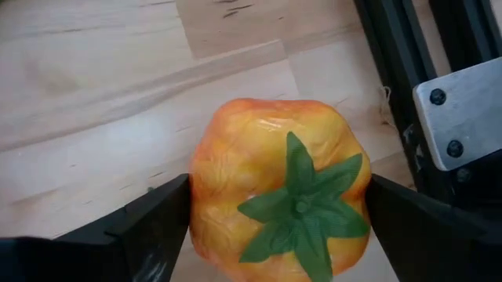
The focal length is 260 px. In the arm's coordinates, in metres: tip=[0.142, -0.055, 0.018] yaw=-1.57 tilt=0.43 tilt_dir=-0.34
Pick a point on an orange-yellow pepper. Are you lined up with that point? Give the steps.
Orange-yellow pepper: at (279, 188)
Spot straight below the gripper: (279, 185)
Error right in the image ≈ -0.005 m
Error up in the image ≈ 0.002 m
Image right, in the arm's axes = (cos(yaw), sin(yaw)) = (cos(-1.57), sin(-1.57)) = (0.001, -1.000)
Image up, in the arm's axes = (-sin(yaw), cos(yaw)) = (1.000, 0.001)
Move = error right * image right + error up * image up = -0.005 * (0.001, -1.000) + 0.002 * (1.000, 0.001) = (0.002, 0.005) m
New position = tip + move = (0.142, -0.055) + (0.002, 0.005) = (0.144, -0.050) m
Length of the move = sqrt(0.002^2 + 0.005^2) = 0.005 m
Lined up (within 0.02 m)? 0.005 < 0.02, so yes
